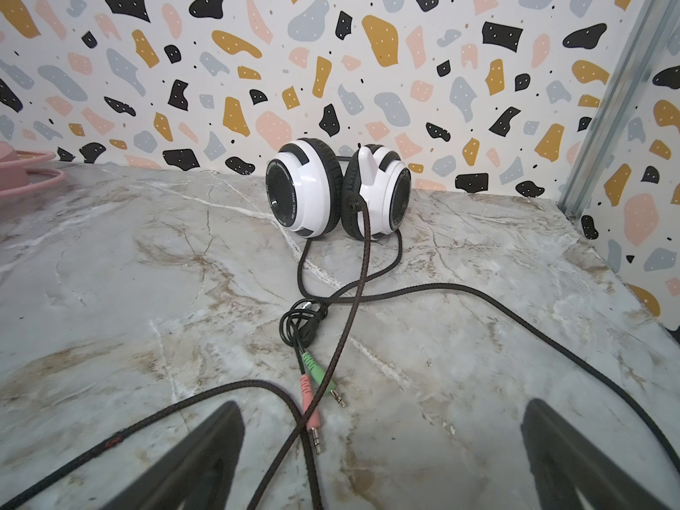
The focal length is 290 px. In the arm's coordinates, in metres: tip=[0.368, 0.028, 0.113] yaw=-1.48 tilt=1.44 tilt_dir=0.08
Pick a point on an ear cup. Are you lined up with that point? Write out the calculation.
Ear cup: pixel (326, 153)
Where the gripper would land if it went straight down: below the image
Error right in the image ≈ -0.056 m
Error up in the image ≈ 0.246 m
Image right, in the arm's axes = (cos(yaw), sin(yaw)) = (cos(-1.48), sin(-1.48)) = (0.091, -0.996)
Image up, in the arm's axes = (-sin(yaw), cos(yaw)) = (0.996, 0.091)
Move = error right × image right + error up × image up = -0.056 × (0.091, -0.996) + 0.246 × (0.996, 0.091) = (0.240, 0.078) m
Goal = tip + move = (0.368, 0.028) + (0.240, 0.078) = (0.608, 0.106) m
Length of the move = √(0.240² + 0.078²) = 0.252 m
Lined up (within 0.02 m)? 0.252 ≥ 0.02, so no
